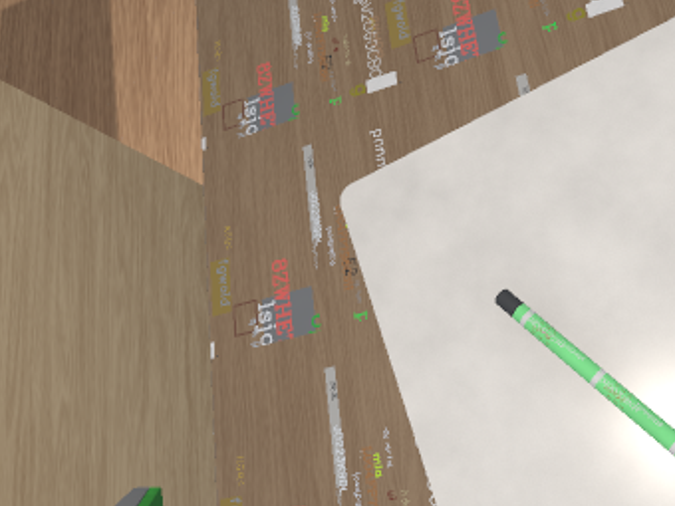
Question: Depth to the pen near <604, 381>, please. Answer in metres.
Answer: 0.370

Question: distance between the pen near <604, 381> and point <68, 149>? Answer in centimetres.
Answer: 64.3

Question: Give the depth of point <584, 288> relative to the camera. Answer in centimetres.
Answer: 39.8

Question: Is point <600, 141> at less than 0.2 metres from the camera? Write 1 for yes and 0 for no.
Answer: 0

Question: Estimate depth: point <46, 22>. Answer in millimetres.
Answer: 2220

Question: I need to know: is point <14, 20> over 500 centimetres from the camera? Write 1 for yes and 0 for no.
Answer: 0

